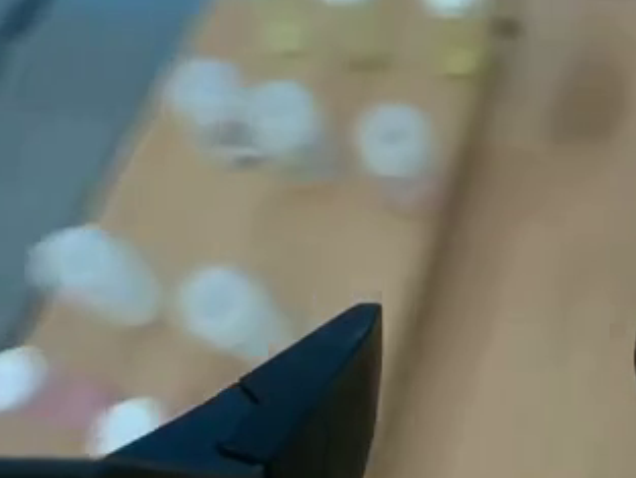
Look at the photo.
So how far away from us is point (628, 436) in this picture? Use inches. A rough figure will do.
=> Approximately 13 inches.
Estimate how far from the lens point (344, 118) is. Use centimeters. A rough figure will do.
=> Approximately 39 centimeters.
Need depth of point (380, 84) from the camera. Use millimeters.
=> Approximately 397 millimeters.
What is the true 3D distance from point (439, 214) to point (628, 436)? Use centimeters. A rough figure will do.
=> Approximately 15 centimeters.
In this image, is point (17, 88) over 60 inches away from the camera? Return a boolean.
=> True
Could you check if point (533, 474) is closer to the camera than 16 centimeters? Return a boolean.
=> False
